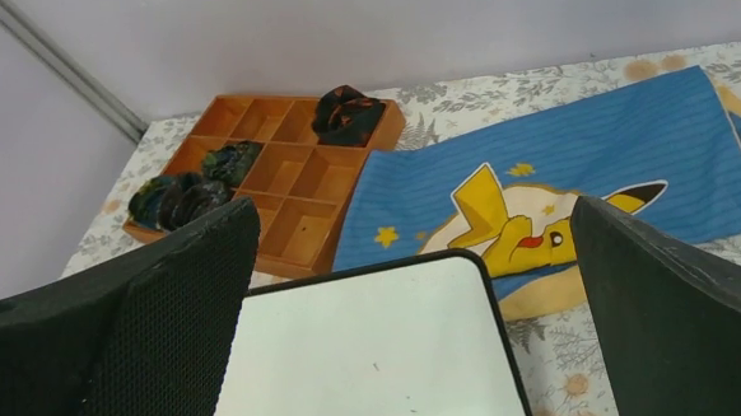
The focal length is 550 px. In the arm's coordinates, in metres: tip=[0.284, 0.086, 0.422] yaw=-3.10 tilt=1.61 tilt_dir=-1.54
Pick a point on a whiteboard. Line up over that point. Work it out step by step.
Whiteboard: pixel (366, 356)
Going straight down, the gripper lands: below the image
Error right in the image ≈ -0.147 m
Error up in the image ≈ 0.077 m
Image right, in the arm's axes = (cos(yaw), sin(yaw)) = (cos(-3.10), sin(-3.10)) = (-0.999, -0.042)
Image up, in the arm's axes = (-sin(yaw), cos(yaw)) = (0.042, -0.999)
Move = error right × image right + error up × image up = -0.147 × (-0.999, -0.042) + 0.077 × (0.042, -0.999) = (0.150, -0.071) m
Target = tip + move = (0.284, 0.086) + (0.150, -0.071) = (0.434, 0.015) m
Distance to move = √(0.150² + (-0.071)²) = 0.166 m
Lined up already (within 0.02 m)? 0.166 ≥ 0.02, so no
